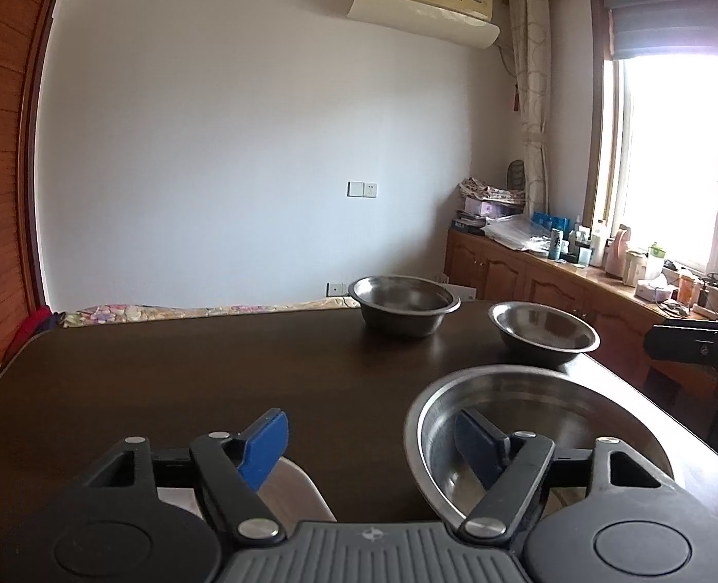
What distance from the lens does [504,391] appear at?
20.7cm

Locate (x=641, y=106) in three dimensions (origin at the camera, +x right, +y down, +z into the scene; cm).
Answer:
(144.4, -101.5, 140.4)

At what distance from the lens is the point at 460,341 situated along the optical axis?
1.422 feet

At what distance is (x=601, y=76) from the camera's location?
146.5 cm

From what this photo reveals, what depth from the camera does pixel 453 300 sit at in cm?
44.1

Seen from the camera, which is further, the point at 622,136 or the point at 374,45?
the point at 374,45

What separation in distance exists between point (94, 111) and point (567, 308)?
260.6 cm

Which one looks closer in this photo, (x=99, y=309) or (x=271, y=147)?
(x=99, y=309)

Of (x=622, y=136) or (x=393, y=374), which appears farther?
(x=622, y=136)

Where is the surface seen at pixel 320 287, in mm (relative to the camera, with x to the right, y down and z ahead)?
(-228, -24, 2283)

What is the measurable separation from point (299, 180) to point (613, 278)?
65.72 inches

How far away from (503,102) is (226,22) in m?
1.778

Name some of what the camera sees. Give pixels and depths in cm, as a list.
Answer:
- white plate (294, 491): 18.2 cm
- dark table (164, 382): 30.4 cm

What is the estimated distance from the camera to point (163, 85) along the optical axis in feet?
5.432

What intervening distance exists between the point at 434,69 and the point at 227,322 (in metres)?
2.200

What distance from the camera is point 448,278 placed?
232.3 cm

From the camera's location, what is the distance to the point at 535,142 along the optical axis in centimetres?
190.9

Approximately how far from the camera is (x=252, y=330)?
0.419m
